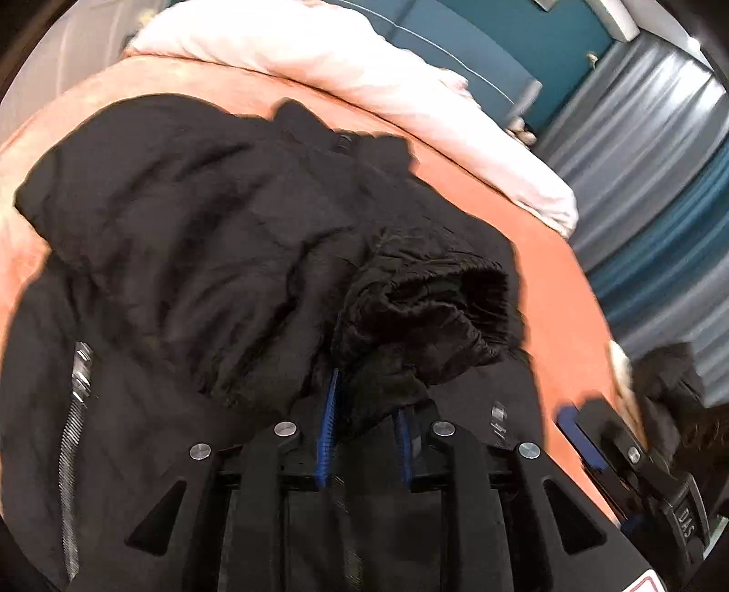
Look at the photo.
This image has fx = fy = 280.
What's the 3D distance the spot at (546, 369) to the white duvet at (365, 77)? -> 734 millimetres.
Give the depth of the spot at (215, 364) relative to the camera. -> 126 millimetres.
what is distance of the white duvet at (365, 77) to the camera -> 519 millimetres.
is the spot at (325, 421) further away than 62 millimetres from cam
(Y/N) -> Y.
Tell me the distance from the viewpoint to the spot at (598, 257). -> 1156 millimetres.
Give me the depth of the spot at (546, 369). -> 380 millimetres.
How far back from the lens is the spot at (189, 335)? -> 122 millimetres.
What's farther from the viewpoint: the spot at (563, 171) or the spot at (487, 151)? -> The spot at (563, 171).
